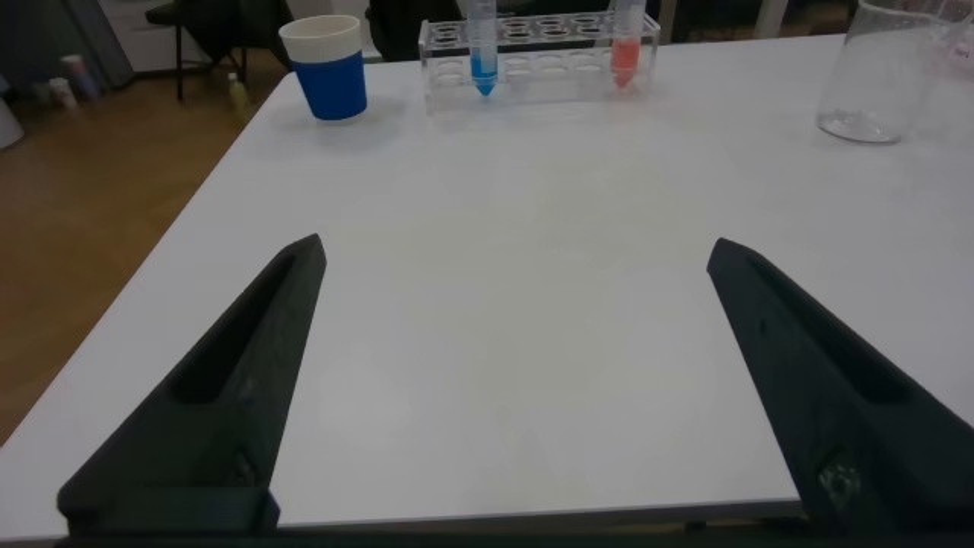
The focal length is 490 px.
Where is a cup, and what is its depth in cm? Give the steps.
Pixel: (323, 38)
Edges: (294, 70), (362, 65)
Size in pixels = sqrt((362 - 294)**2 + (70 - 65)**2) = 68 px
Real size ~ 6.5 cm
Distance from the camera = focal length * real size / size in pixels = 490 * 6.5 / 68 = 46.8 cm
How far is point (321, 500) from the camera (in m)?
0.224
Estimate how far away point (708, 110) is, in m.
0.493
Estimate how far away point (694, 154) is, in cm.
43.1
